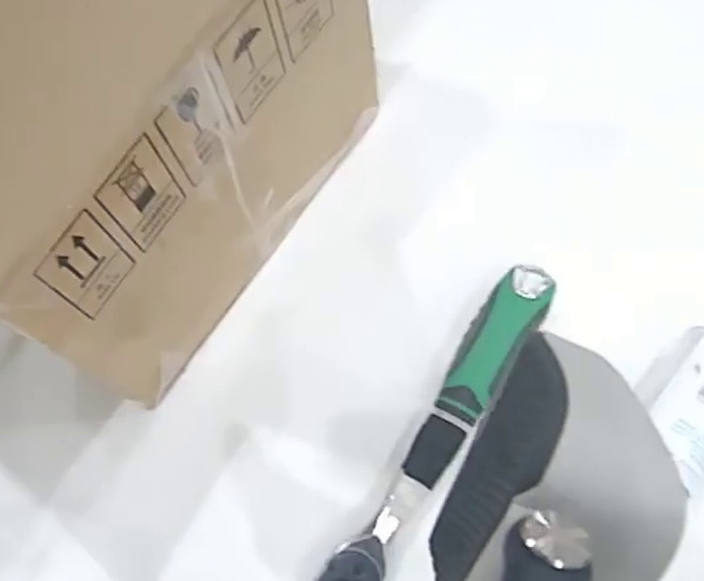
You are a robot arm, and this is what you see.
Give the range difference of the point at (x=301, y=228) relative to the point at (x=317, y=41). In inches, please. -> 3.2 inches behind.
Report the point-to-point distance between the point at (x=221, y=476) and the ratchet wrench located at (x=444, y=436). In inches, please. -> They're about 4.7 inches apart.
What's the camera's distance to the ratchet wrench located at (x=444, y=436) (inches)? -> 12.5 inches or so.
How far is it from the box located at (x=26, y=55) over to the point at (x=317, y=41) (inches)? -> About 6.7 inches apart.
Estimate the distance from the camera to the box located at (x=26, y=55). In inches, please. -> Somewhere near 6.4 inches.
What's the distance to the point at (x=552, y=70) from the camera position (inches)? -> About 15.8 inches from the camera.
